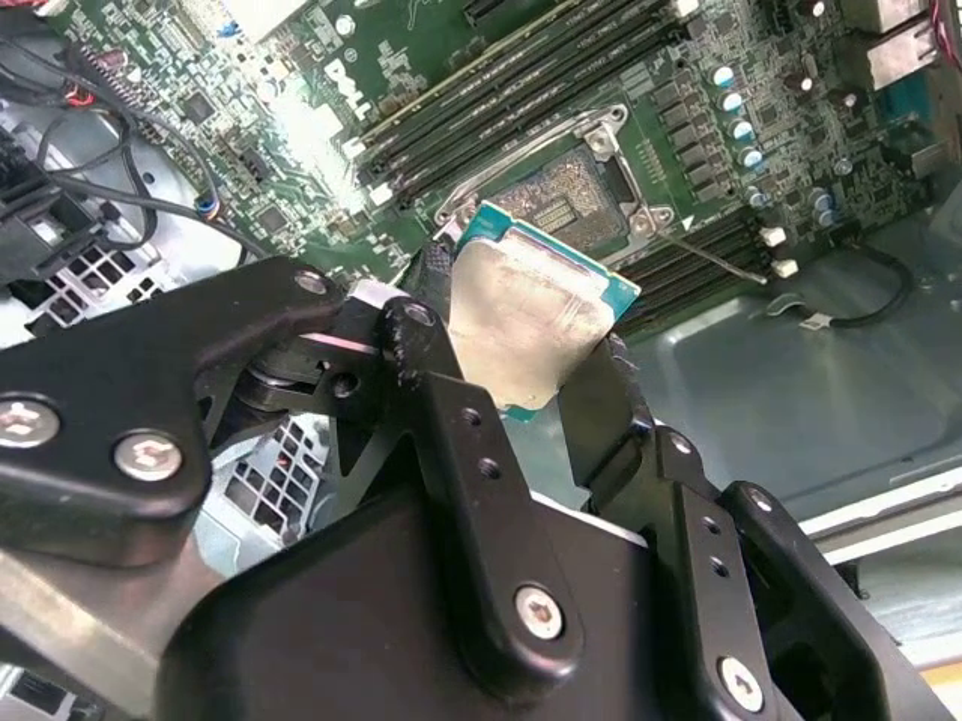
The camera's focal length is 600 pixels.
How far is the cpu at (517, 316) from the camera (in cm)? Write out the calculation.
Real size: about 4.0 cm
Endpoints: (450, 277), (585, 355)
Size in the image = sqrt((585 - 450)^2 + (355 - 277)^2) = 156 px
Depth = focal length * real size / size in the image = 600 * 4.0 / 156 = 15.4 cm
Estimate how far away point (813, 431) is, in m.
0.239
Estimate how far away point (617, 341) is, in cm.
15.2
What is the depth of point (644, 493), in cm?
10.7
